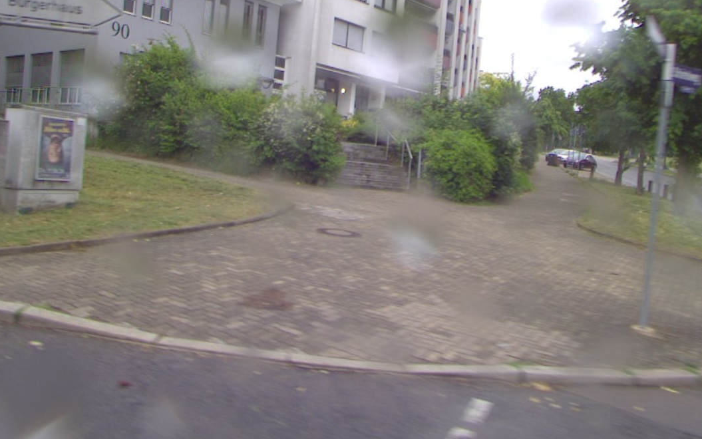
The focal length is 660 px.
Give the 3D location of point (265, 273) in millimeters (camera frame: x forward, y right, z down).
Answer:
(7904, -1021, 609)

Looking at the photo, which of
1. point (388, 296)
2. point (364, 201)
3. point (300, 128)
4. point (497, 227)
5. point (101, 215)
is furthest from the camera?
point (300, 128)

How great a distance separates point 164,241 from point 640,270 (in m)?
7.88

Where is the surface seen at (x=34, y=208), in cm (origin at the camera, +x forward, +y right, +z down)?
(928, -446, -15)

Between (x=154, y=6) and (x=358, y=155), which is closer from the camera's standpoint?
(x=358, y=155)

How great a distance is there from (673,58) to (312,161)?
1281 centimetres

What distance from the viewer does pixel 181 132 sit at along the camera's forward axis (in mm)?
21315

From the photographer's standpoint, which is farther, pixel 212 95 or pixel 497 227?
pixel 212 95

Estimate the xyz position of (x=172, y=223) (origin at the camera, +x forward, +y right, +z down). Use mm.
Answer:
(9710, -2641, 58)

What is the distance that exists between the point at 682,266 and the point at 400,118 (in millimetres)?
12626

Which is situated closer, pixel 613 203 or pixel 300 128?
pixel 300 128

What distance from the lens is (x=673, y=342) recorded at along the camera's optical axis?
6.84m

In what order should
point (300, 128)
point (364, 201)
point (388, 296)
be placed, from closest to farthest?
point (388, 296) < point (364, 201) < point (300, 128)

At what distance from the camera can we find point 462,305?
7.35m

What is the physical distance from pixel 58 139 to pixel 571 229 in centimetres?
1181

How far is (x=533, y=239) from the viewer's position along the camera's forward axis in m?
13.5

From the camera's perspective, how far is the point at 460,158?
1892 centimetres

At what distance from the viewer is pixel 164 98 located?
21.4 metres

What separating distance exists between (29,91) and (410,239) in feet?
70.7

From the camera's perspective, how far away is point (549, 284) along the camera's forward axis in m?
9.11

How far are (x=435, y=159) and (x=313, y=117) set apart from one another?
12.5 feet

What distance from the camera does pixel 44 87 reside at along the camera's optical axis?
29.9m

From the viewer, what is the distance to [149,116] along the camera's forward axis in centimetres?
2212
